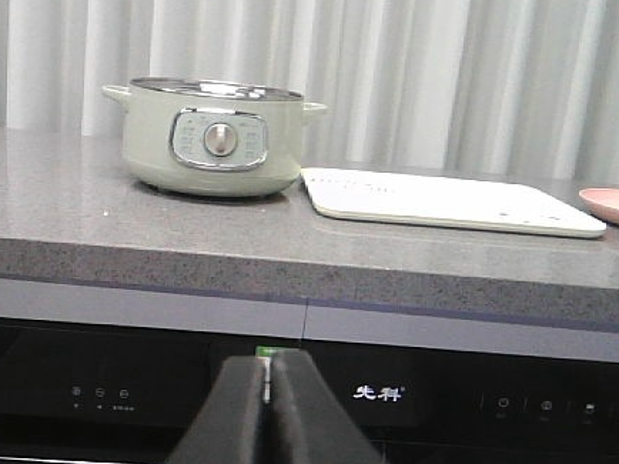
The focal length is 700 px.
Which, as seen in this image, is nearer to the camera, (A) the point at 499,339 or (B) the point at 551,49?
(A) the point at 499,339

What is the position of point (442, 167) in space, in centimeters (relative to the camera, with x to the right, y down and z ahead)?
(25.4, -12.3, 137.0)

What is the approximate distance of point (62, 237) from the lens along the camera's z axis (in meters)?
0.641

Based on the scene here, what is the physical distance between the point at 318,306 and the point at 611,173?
90.7 cm

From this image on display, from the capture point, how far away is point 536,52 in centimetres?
134.5

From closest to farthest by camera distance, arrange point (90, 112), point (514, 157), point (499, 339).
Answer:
point (499, 339) → point (90, 112) → point (514, 157)

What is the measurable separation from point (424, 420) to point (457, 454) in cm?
5.1

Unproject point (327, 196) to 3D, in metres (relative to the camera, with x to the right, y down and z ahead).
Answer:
(0.023, -0.045, 0.901)

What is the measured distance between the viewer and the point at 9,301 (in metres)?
0.646

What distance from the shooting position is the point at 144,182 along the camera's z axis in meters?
0.915

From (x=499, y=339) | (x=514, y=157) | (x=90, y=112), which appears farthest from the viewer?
(x=514, y=157)

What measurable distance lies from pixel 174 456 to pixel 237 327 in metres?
0.591

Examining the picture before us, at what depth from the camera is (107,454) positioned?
696 mm

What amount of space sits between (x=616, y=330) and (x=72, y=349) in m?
0.546

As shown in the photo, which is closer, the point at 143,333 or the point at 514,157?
the point at 143,333

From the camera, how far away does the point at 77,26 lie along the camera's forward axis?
1.255m

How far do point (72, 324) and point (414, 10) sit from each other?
2.995 feet

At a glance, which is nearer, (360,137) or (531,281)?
(531,281)

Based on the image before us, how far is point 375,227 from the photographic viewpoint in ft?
2.653

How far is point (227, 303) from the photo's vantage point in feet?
2.171

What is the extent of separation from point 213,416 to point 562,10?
1.383m

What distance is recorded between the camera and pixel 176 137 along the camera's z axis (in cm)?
81.2

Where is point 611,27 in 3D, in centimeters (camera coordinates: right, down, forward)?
(54.8, -37.3, 133.5)
